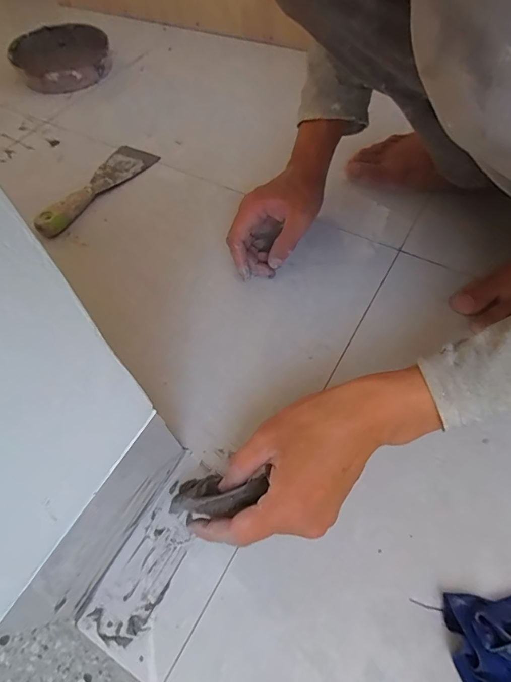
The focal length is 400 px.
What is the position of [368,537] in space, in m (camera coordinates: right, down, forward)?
(0.091, 0.158, 0.318)

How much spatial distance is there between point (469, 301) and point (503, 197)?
15.1 centimetres

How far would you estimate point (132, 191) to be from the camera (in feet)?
1.806

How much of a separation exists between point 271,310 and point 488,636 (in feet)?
1.044

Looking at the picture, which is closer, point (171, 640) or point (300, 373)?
point (171, 640)

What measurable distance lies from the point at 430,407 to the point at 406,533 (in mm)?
128

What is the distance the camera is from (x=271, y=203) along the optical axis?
16.60 inches

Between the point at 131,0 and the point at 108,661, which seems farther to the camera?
the point at 131,0

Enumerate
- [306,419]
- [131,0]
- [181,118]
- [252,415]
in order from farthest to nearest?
1. [131,0]
2. [181,118]
3. [252,415]
4. [306,419]

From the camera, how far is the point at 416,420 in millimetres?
263

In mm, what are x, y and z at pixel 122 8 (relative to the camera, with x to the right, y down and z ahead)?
(-282, -706, 839)

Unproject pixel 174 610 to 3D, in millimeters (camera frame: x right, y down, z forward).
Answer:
(-61, 202, 297)

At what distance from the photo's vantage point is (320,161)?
1.406ft

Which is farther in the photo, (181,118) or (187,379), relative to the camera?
(181,118)

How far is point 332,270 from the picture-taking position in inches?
18.37

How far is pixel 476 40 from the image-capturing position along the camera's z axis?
0.138 meters

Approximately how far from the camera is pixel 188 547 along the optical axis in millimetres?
319

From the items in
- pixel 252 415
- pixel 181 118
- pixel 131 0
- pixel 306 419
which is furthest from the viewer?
pixel 131 0

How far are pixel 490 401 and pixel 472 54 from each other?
19.0cm

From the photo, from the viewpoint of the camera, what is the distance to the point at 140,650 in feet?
0.934

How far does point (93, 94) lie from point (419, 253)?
63.5 cm

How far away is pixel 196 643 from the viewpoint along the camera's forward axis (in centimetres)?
28.5

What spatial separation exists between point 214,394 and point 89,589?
7.27 inches
